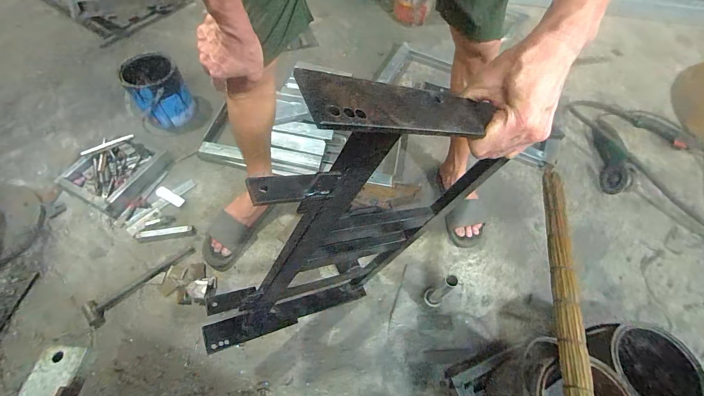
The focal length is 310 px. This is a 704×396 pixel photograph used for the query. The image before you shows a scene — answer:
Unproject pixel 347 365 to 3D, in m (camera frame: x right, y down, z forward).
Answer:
(-0.010, 0.374, 0.699)

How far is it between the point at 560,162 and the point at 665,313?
19.38 inches

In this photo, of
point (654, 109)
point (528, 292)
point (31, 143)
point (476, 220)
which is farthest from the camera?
point (654, 109)

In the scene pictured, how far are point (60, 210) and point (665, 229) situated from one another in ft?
5.73

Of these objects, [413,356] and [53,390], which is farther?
[413,356]

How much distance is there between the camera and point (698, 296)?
815 millimetres

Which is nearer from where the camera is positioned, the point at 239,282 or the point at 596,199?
the point at 239,282

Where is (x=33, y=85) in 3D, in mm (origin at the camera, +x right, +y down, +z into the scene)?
(-1152, -405, 1127)

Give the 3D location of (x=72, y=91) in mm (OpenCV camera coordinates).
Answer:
(-1009, -383, 1125)

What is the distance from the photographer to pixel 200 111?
1.09m

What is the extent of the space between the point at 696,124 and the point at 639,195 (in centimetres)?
51.5

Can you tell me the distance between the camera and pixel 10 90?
1110 mm

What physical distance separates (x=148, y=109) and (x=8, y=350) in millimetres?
673

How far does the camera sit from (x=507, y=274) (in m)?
0.82

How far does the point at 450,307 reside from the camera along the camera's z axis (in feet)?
2.50

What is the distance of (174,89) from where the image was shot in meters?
0.95

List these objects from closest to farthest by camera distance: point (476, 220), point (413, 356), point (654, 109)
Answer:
1. point (413, 356)
2. point (476, 220)
3. point (654, 109)

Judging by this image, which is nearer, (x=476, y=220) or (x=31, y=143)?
(x=476, y=220)

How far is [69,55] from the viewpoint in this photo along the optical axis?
122.1 cm

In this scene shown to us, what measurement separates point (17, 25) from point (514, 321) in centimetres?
210.3

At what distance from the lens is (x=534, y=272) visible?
812 millimetres

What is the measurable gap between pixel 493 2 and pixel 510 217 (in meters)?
0.61

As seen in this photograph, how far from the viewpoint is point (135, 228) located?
0.84 meters
